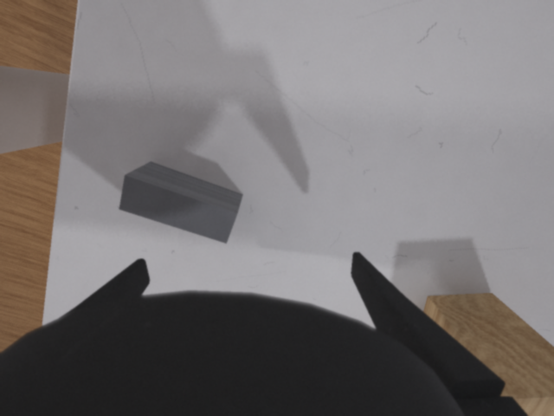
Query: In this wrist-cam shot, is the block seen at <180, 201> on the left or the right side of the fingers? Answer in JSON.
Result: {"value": "left"}
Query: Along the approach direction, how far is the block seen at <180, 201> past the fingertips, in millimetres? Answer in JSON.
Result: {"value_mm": 10}
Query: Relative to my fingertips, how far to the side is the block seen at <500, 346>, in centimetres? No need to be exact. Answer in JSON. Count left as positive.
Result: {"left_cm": -13}
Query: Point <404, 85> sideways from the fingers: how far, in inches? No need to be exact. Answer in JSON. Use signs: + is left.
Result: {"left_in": -3}
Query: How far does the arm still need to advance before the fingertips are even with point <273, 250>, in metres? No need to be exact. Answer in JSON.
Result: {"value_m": 0.04}
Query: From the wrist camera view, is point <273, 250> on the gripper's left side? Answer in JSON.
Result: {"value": false}
